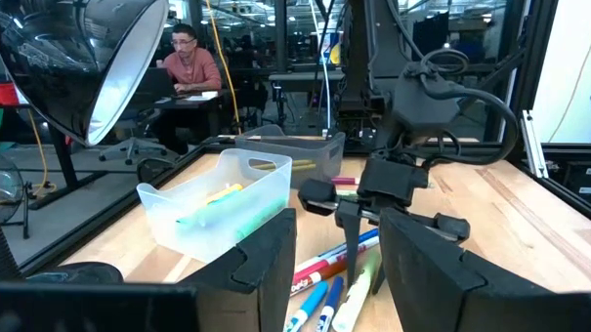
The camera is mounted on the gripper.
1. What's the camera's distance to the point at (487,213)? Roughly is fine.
0.48 m or so.
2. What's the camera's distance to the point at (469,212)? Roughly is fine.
0.49 m or so.
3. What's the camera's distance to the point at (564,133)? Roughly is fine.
2.37 m or so.
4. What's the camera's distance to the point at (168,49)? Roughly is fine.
2.63 m or so.
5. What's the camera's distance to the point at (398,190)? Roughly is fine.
0.31 m or so.
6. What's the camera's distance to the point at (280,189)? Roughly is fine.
0.48 m or so.
